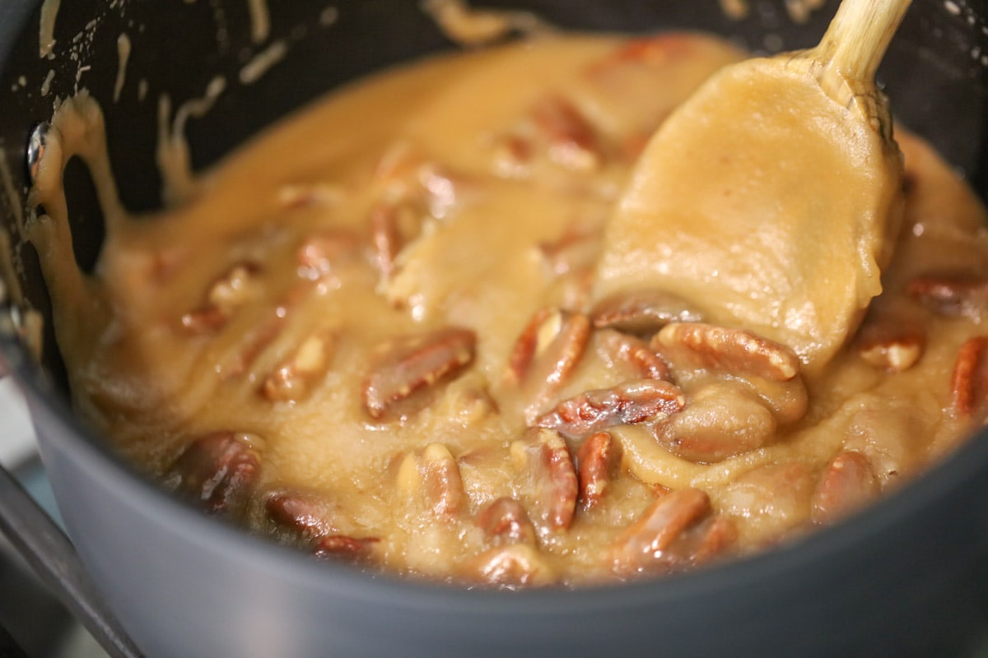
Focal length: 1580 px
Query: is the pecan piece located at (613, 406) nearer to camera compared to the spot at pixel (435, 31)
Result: Yes
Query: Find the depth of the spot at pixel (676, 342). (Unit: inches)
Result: ~12.8in
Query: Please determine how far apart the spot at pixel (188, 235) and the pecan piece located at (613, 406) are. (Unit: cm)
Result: ~12.6cm
